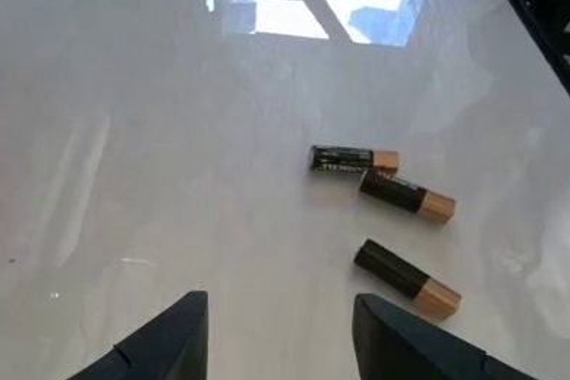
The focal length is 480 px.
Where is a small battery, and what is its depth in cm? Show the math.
Position in the image: (331, 159)
Edge pixels: (309, 157), (398, 162)
Span in pixels = √((398 - 309)² + (162 - 157)²) = 89 px
Physical span ≈ 4.9 cm
Depth = focal length · physical span / span in pixels = 480 · 4.9 / 89 = 26.4 cm
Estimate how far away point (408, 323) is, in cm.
8.6
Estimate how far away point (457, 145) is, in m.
0.296
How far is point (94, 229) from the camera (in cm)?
22.7
